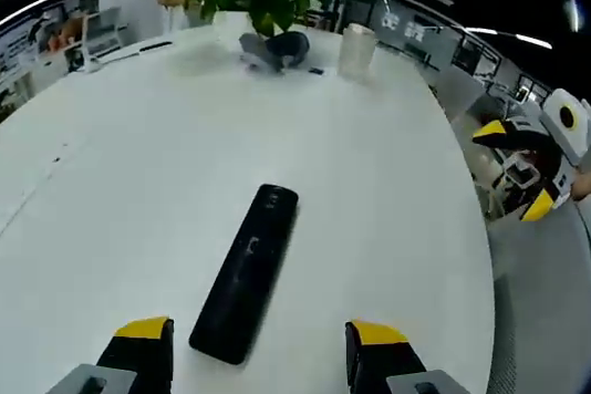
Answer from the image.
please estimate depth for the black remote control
About 13.8 centimetres
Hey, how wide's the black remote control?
About 3.9 centimetres
